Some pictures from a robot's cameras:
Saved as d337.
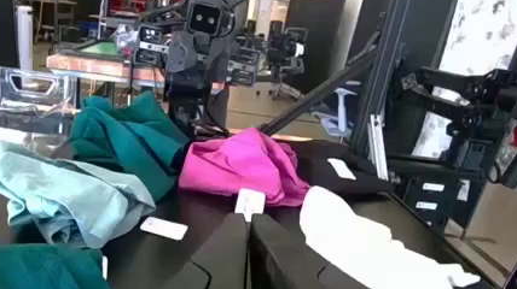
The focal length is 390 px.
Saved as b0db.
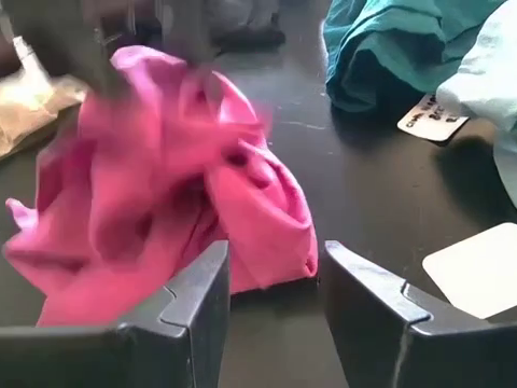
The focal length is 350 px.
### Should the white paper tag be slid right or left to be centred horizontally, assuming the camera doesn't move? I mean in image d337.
right

